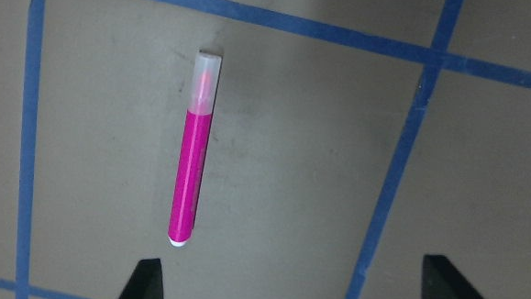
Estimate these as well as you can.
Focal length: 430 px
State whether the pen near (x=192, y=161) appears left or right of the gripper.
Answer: Hmm, left.
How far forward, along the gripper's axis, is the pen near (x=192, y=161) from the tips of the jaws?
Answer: 11.3 cm from the fingertips.
